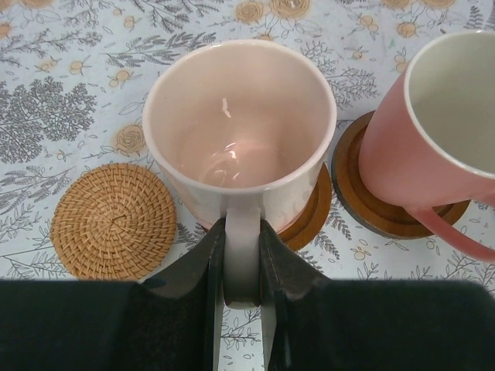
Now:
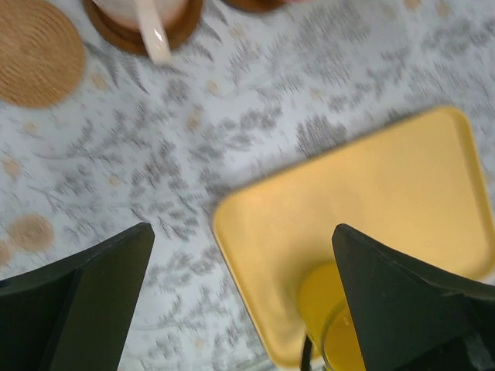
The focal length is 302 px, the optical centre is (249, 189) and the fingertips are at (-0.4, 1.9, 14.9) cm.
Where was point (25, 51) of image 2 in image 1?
[113, 220]
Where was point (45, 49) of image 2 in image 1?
[133, 222]
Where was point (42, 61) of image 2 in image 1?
[125, 233]
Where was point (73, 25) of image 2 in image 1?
[173, 204]
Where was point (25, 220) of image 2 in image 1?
out of view
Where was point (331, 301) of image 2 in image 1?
out of view
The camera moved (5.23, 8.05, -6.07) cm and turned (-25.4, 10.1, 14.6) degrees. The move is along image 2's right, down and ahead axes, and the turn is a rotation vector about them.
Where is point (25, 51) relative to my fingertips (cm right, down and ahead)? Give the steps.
In image 1: (113, 220)
Lens distortion: small
Without the rotation = (113, 220) rotated by (25.4, -10.1, -14.6) degrees = (33, 126)
Disparity in y = 126 - 51 = 75 px
Pixels from centre = 126 - 189 = -63 px
Depth = (focal length · move down - pixels from centre · move ahead) / disparity = (302 · 8.05 - (-63) · (-6.07)) / 75 = (2431.1 - 382.41) / 75 = 2048.69 / 75 = 27.3 cm
Right of the camera ≈ -20.6 cm
Down from the camera ≈ -12.7 cm
From the fingertips = (right, down, depth) - fingertips = (-20.6, -12.7, 27.3) - (-0.4, 1.9, 14.9) = (-20.2, -14.6, 12.4) cm
Would the fingertips close on that exact spot? no
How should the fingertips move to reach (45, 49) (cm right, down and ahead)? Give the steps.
In image 1: (133, 222)
Lens distortion: small
Without the rotation = (133, 222) rotated by (25.4, -10.1, -14.6) degrees = (58, 122)
Disparity in y = 122 - 49 = 73 px
Pixels from centre = 122 - 189 = -67 px
Depth = (focal length · move down - pixels from centre · move ahead) / disparity = (302 · 8.05 - (-67) · (-6.07)) / 73 = (2431.1 - 406.69) / 73 = 2024.41 / 73 = 27.7 cm
Right of the camera ≈ -19.1 cm
Down from the camera ≈ -13.1 cm
From the fingertips = (right, down, depth) - fingertips = (-19.1, -13.1, 27.7) - (-0.4, 1.9, 14.9) = (-18.7, -15.0, 12.8) cm
Would the fingertips close on that exact spot? no
